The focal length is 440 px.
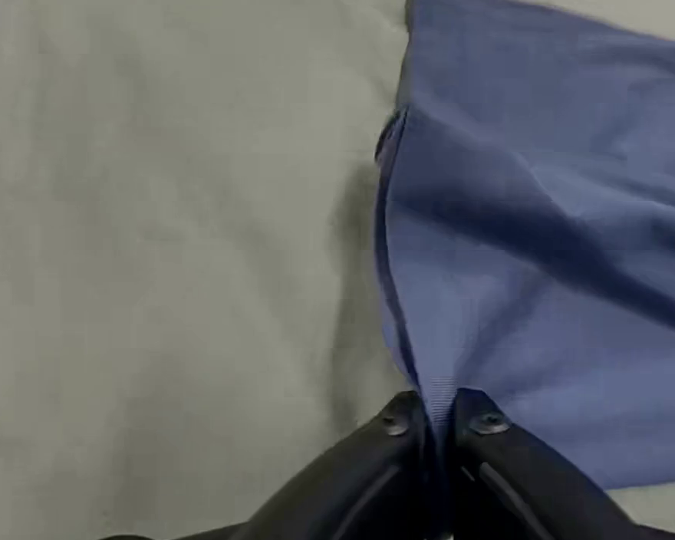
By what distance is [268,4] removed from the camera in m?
0.252

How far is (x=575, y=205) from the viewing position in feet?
0.512

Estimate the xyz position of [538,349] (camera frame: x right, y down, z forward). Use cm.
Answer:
(7.3, 3.1, 14.9)

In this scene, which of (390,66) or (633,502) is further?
(390,66)

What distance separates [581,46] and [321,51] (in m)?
0.167

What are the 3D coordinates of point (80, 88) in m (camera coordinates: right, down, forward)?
(-0.161, -0.100, 0.224)

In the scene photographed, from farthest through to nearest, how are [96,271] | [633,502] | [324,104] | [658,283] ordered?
[324,104], [96,271], [658,283], [633,502]

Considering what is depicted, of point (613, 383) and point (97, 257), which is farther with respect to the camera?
point (97, 257)

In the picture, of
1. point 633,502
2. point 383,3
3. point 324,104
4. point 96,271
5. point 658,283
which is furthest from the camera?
point 383,3

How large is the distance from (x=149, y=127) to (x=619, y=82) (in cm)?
26.8

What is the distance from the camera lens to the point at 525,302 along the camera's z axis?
0.513ft

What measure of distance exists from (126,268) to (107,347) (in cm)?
3.4

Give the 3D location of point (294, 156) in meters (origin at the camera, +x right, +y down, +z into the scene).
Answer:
(-0.021, -0.050, 0.194)

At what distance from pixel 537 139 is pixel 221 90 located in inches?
6.48

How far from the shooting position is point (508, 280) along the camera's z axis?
15.8cm

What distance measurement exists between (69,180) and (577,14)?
34.0cm

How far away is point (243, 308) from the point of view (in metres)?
0.168

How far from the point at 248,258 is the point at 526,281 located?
11.0cm

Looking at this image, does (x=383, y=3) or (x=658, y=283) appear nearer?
(x=658, y=283)

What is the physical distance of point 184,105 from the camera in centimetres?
21.2

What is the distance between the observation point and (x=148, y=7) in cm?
26.0

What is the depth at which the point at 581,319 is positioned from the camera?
154 mm

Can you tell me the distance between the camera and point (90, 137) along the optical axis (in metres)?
0.205
